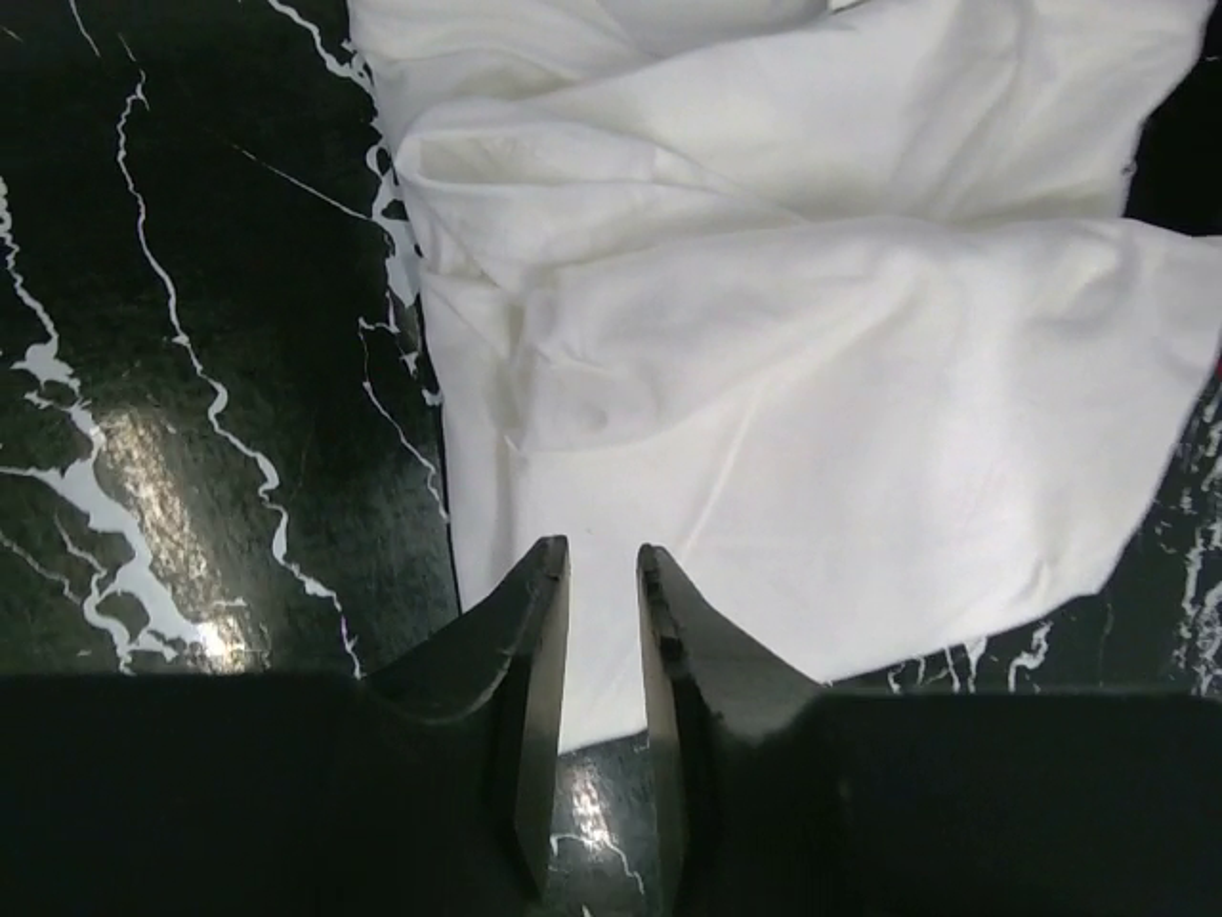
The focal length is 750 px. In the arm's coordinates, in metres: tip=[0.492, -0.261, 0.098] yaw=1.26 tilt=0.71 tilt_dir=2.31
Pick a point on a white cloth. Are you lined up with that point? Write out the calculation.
White cloth: pixel (799, 306)
Where the gripper would land, going straight down: (525, 488)
Gap right in the image: about 0.064 m
Gap up in the image: about 0.048 m
Image right, in the arm's axes = (cos(yaw), sin(yaw)) = (cos(1.26), sin(1.26)) = (0.306, 0.952)
Image up, in the arm's axes = (-sin(yaw), cos(yaw)) = (-0.952, 0.306)
Move = gap right * image right + gap up * image up = 0.064 * (0.306, 0.952) + 0.048 * (-0.952, 0.306) = (-0.026, 0.076) m
New position = tip + move = (0.492, -0.261) + (-0.026, 0.076) = (0.466, -0.185) m
Length of the move = sqrt((-0.026)^2 + 0.076^2) = 0.080 m
Lined up (within 0.02 m)? 0.080 >= 0.02, so no
